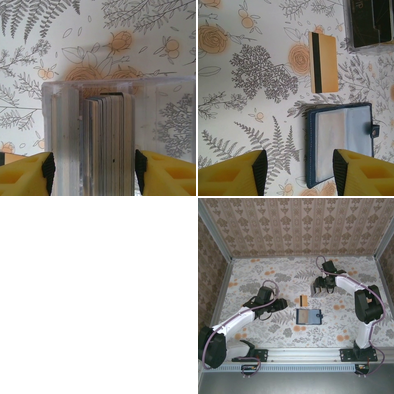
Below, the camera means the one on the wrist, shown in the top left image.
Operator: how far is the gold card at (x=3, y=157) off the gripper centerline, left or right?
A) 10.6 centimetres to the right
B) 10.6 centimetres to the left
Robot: B)
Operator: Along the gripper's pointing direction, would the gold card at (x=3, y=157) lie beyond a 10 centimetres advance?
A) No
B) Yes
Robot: A)
